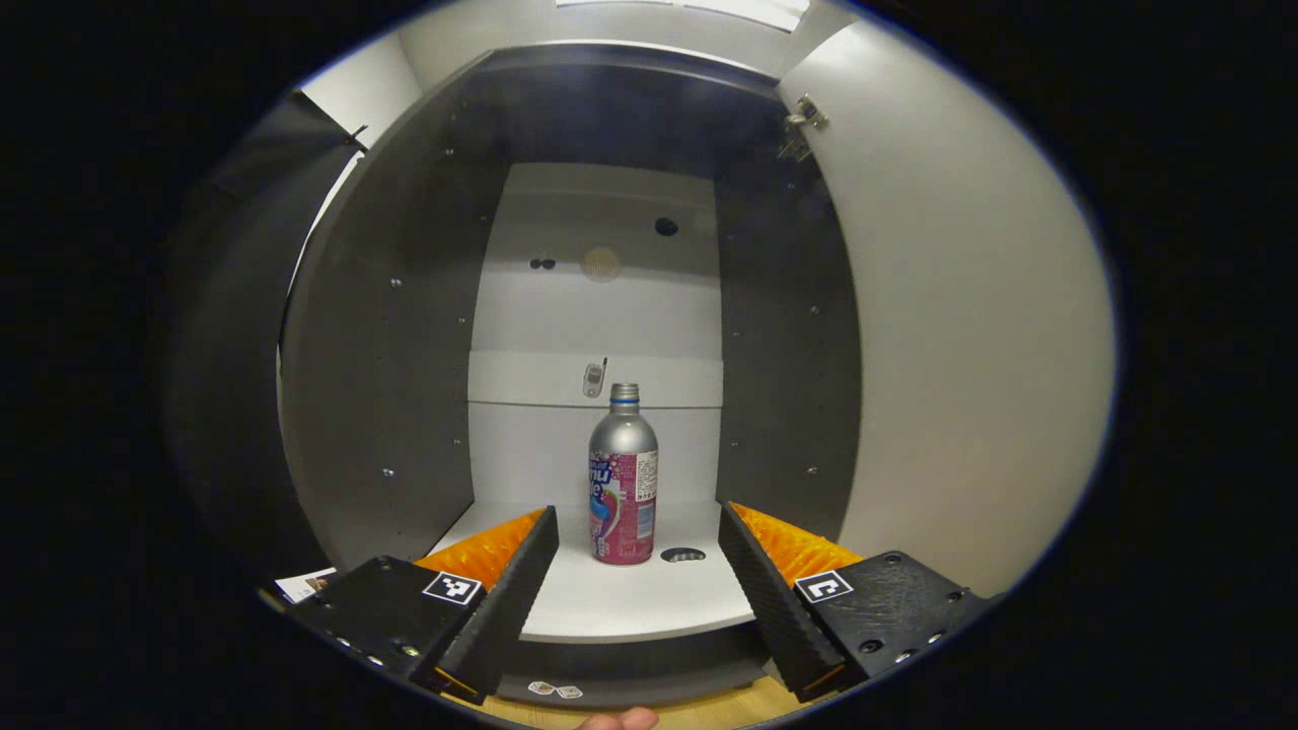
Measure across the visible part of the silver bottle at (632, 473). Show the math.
True size ≈ 5.9 cm
Edge pixels: (589, 473), (657, 473)
Apparent size = 657 - 589 = 68 px
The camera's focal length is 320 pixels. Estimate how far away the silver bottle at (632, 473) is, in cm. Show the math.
Depth = focal length * true size / apparent size = 320 * 5.9 / 68 = 27.8 cm
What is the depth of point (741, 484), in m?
0.37
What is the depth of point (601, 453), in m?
0.27
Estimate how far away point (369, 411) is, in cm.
16.8
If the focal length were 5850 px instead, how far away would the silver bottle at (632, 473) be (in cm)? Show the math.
Depth = focal length * true size / apparent size = 5850 * 5.9 / 68 = 507.6 cm
